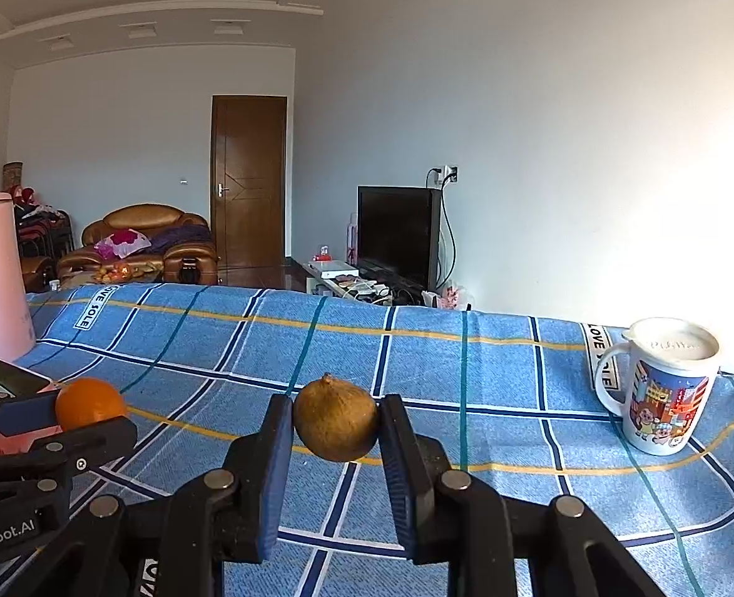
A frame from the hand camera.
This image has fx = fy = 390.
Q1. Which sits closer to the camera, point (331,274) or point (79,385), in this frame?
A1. point (79,385)

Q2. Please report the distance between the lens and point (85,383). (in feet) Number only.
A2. 0.5

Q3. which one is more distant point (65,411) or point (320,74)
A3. point (320,74)

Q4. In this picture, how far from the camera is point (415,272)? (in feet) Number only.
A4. 5.6

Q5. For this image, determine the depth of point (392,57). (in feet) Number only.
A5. 6.6

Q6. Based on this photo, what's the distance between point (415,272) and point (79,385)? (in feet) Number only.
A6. 5.3

